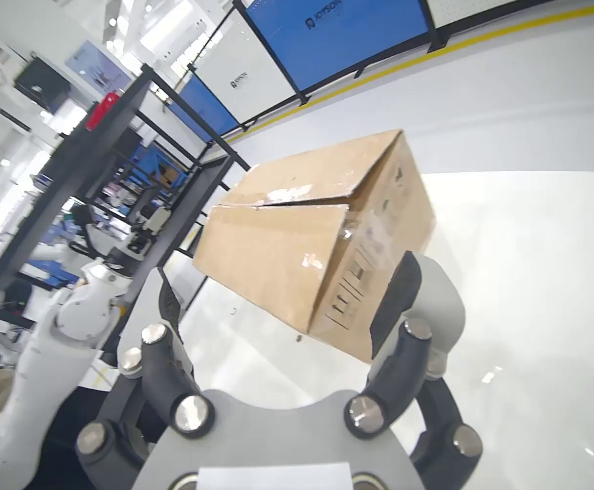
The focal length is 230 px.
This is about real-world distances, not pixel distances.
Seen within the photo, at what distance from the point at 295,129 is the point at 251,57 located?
3.348 feet

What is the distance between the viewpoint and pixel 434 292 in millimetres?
81

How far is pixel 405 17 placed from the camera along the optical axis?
5.605 ft

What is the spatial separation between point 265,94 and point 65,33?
250.1 centimetres

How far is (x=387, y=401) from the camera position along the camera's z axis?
6.1 cm

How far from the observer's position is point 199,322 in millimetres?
606

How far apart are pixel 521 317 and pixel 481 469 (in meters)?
0.15

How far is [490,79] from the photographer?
49.53 inches

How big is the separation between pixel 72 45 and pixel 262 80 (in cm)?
234.5

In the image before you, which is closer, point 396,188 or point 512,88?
point 396,188

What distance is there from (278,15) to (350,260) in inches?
114.45

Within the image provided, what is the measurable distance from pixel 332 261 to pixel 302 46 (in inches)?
114.98

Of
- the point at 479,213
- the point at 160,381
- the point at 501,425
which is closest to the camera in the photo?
the point at 160,381

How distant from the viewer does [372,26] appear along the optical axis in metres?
1.88

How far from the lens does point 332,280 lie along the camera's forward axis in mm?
215

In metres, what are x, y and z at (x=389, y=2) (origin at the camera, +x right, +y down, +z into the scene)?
(0.709, -1.853, 1.660)

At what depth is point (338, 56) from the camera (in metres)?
2.26

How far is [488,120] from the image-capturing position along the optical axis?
3.752 ft

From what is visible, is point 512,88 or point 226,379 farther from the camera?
point 512,88

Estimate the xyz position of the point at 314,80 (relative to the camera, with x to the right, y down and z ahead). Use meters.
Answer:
(0.197, -1.866, 2.632)

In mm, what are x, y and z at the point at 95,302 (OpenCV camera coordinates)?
(-347, 100, 388)

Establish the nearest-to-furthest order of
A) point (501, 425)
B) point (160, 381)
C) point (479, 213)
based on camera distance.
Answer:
point (160, 381) < point (501, 425) < point (479, 213)

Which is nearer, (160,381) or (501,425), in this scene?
(160,381)
